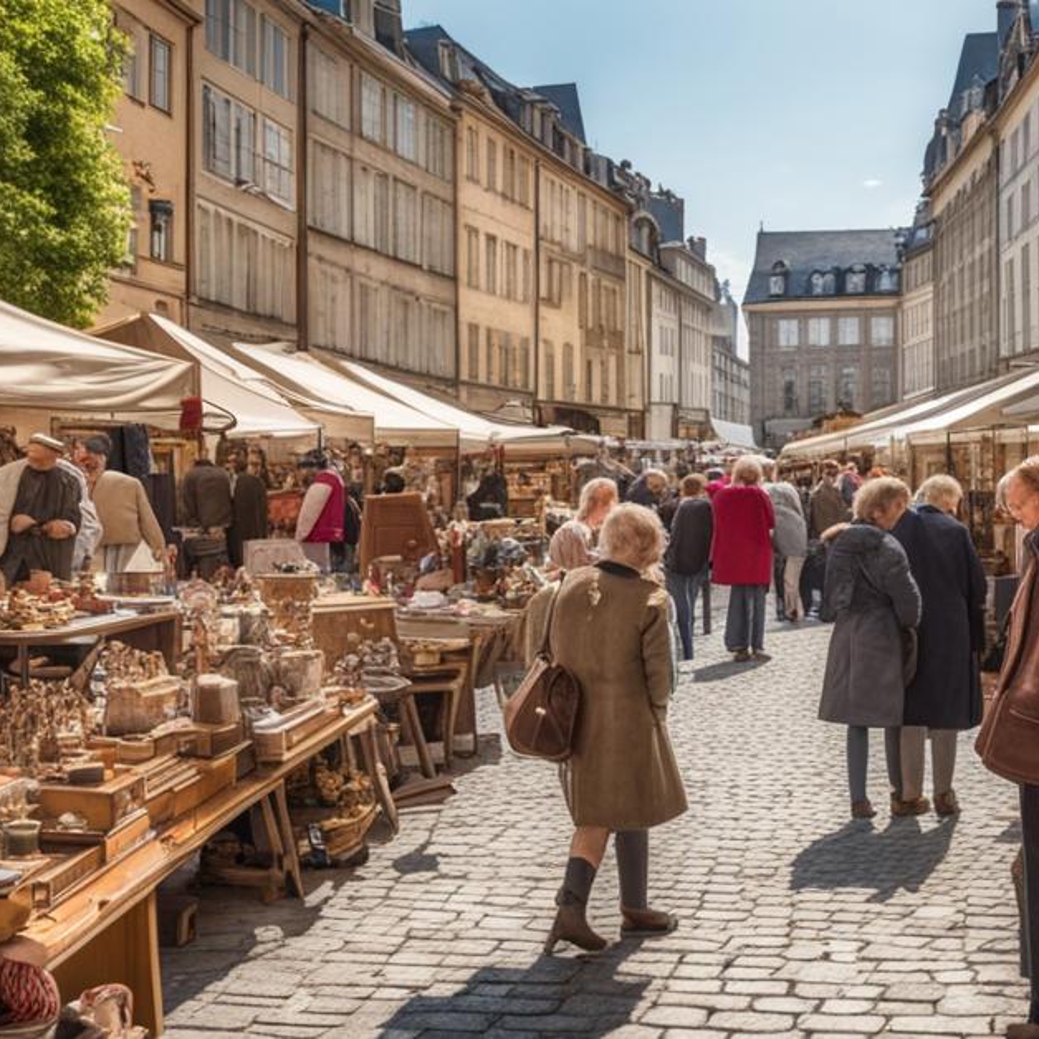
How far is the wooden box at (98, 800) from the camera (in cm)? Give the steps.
Opposite edges: (38, 810), (146, 792)
Physical size ≈ 37.5 cm
Size in the image = √((146 − 38)² + (810 − 792)²) = 109 px
Focal length ≈ 1690 px
Depth = focal length × physical size / size in the image = 1690 × 37.5 / 109 = 581.4 cm
